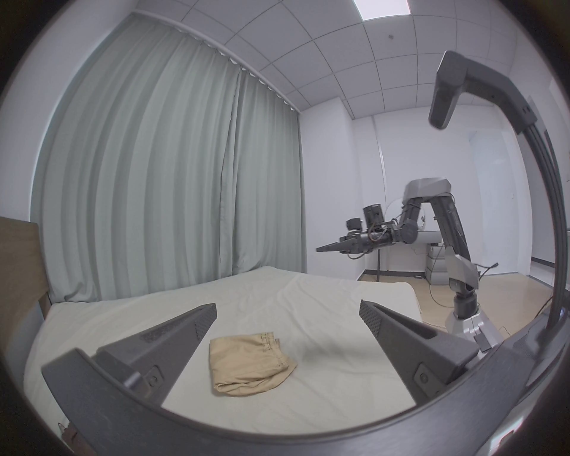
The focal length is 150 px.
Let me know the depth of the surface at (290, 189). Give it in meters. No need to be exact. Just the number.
2.15

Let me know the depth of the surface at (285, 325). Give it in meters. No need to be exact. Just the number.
0.61

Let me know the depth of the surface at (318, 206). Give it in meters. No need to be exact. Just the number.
2.30

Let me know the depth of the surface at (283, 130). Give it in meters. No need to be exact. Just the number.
2.06

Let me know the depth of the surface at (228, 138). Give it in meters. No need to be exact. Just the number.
1.35

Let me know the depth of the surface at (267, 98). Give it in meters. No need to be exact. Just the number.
1.78

